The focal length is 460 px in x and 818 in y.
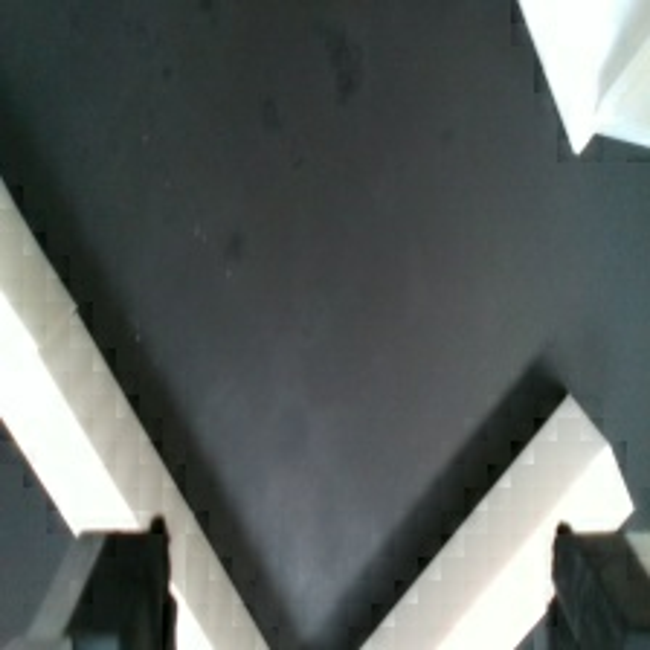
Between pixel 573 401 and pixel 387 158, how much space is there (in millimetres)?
102

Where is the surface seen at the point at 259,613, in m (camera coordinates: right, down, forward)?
(-0.033, 0.078, 0.217)

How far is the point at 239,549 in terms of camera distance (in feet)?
0.693

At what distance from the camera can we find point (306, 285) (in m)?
0.193

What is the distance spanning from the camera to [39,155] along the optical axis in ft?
0.590

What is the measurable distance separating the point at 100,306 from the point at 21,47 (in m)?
0.061

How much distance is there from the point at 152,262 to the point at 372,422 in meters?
0.101

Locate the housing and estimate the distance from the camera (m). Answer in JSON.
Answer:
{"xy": [73, 378], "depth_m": 0.174}

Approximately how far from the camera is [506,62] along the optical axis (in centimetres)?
18.2

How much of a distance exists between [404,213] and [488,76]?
1.73 inches

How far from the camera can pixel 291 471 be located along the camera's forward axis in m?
0.206

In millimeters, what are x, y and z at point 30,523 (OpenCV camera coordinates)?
(-133, 51, 205)

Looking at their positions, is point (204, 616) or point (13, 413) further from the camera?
point (204, 616)

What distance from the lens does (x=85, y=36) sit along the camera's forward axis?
0.570 feet

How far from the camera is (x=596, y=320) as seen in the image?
0.201 metres

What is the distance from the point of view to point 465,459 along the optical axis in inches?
8.22
